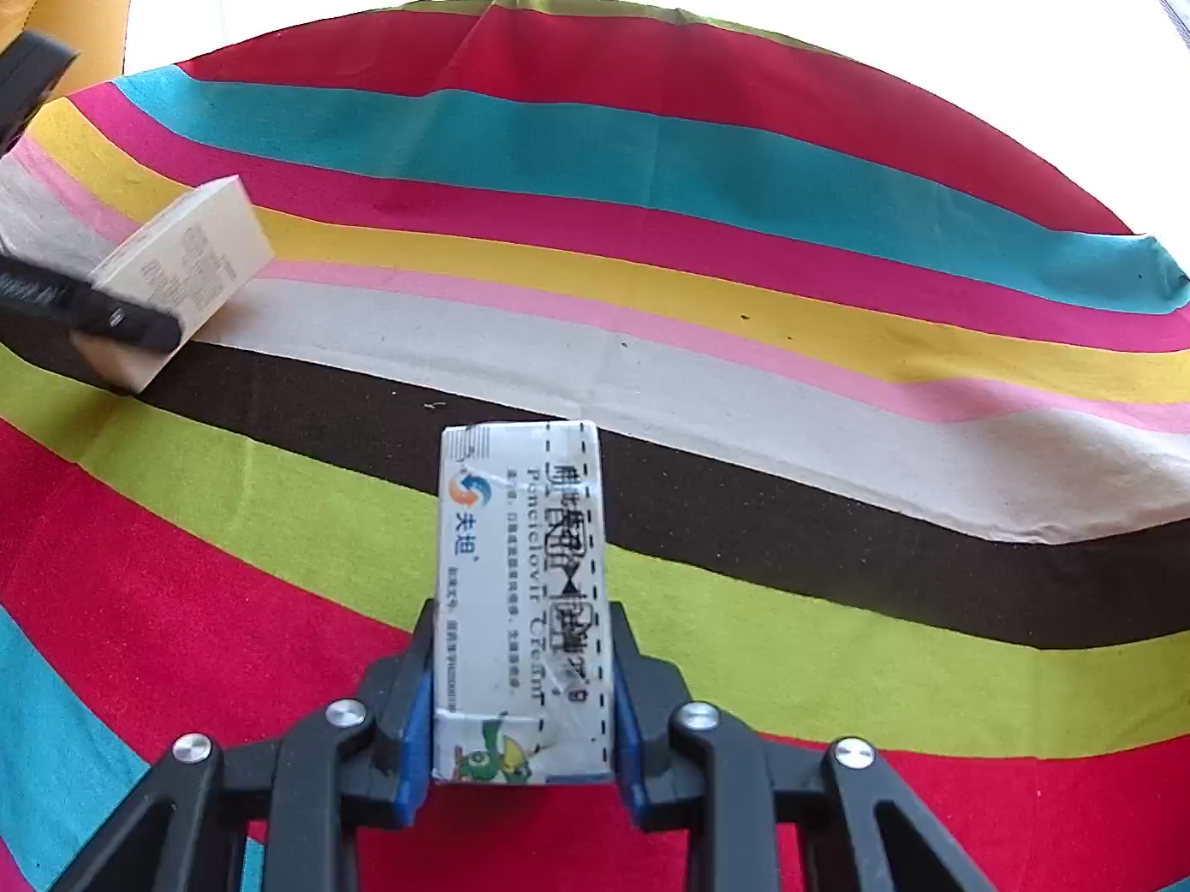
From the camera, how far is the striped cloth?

19.8 cm

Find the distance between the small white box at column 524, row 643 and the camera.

9.6 cm

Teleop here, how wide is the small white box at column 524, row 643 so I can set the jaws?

3.3 cm

